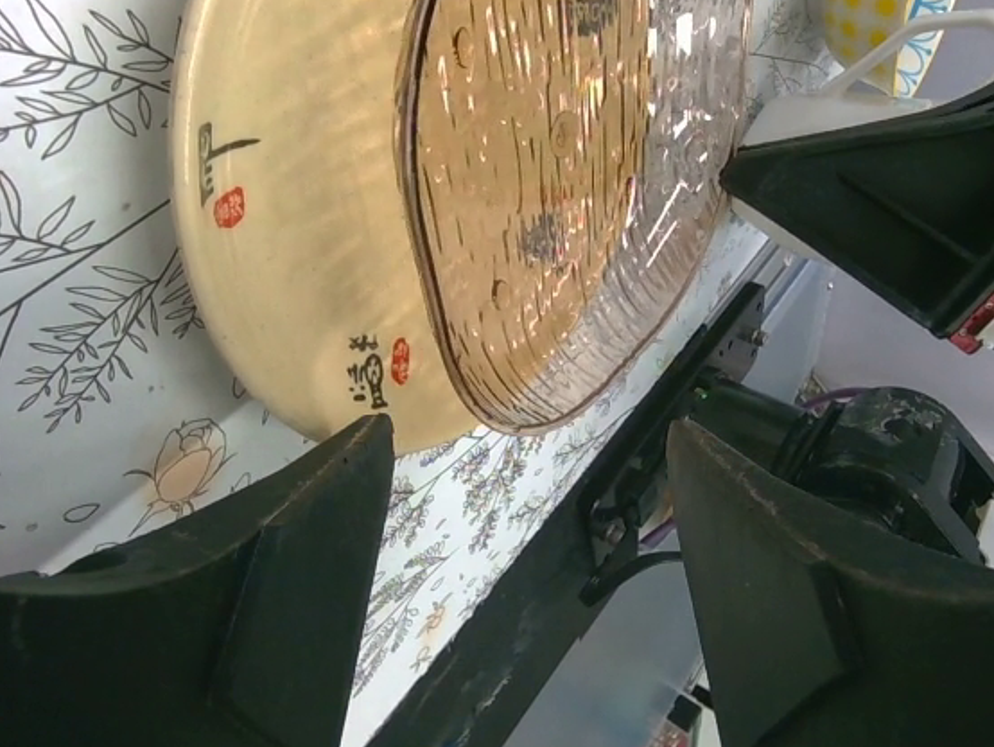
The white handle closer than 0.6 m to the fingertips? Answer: yes
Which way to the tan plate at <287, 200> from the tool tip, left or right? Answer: left
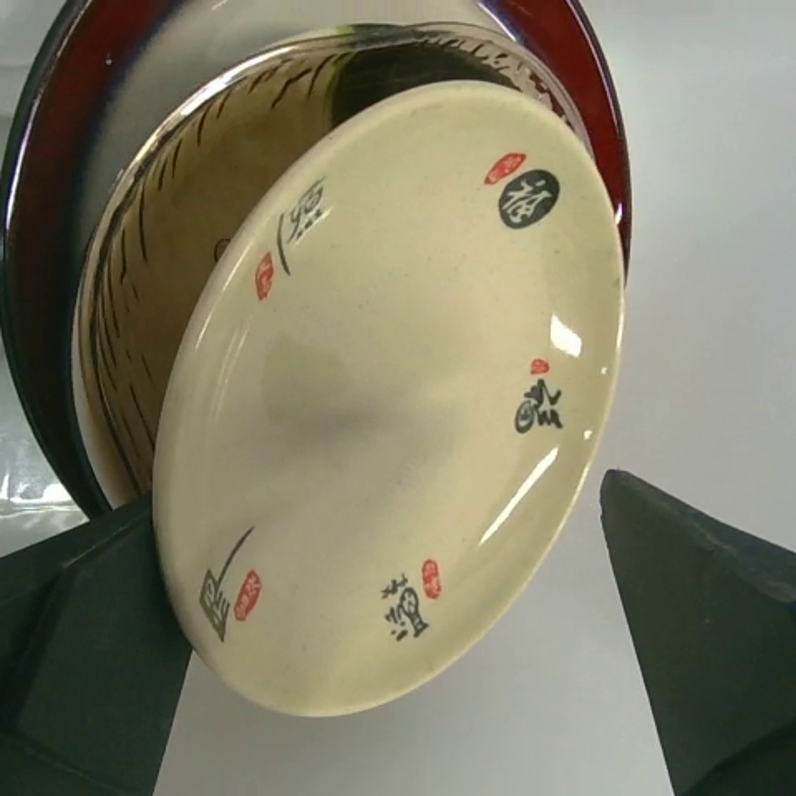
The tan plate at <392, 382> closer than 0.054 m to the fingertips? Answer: yes
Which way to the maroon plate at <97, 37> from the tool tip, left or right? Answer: left
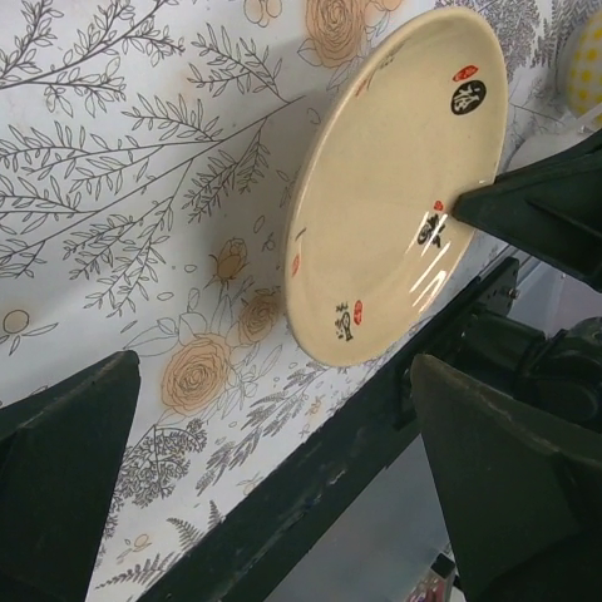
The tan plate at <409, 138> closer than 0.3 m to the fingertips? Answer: yes
